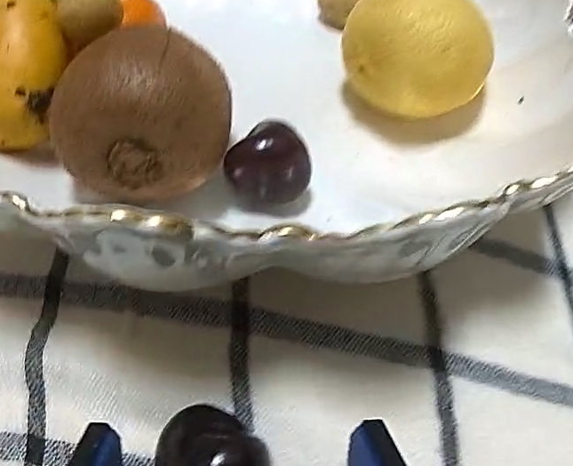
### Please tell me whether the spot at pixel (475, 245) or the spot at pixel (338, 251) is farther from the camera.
The spot at pixel (475, 245)

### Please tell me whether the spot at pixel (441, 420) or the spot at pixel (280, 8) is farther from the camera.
The spot at pixel (280, 8)

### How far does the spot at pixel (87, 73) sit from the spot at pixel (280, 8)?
Approximately 15.0 cm

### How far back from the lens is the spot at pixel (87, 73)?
Approximately 14.6 cm

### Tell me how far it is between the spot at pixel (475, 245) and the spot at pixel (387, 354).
Approximately 5.9 cm

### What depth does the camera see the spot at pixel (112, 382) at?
Approximately 14.6 cm

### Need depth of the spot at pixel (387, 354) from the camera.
Approximately 16.2 cm

